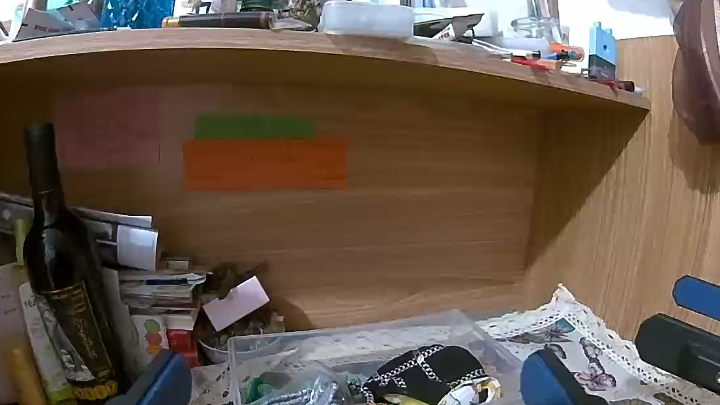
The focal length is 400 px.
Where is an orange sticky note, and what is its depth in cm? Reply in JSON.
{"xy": [213, 164], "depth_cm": 45.9}
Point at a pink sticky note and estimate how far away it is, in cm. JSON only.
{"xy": [246, 296], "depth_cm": 44.0}
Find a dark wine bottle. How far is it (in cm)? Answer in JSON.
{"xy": [61, 261], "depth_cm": 26.2}
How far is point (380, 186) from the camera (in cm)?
53.5
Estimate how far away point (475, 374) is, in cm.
35.9
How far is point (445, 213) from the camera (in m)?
0.58
